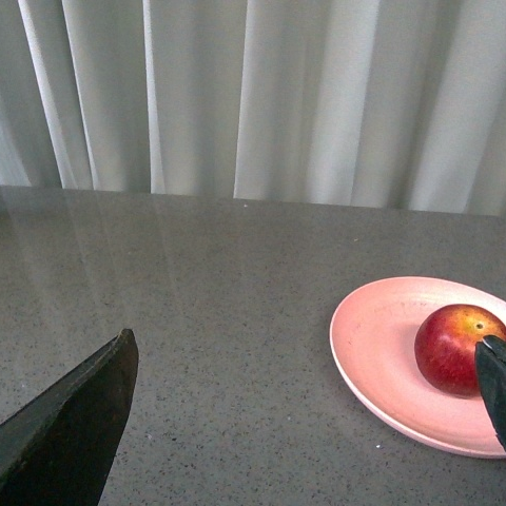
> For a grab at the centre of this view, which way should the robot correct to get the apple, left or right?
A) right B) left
A
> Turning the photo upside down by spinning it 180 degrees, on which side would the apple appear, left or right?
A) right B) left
B
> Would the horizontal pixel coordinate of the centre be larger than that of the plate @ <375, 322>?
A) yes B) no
B
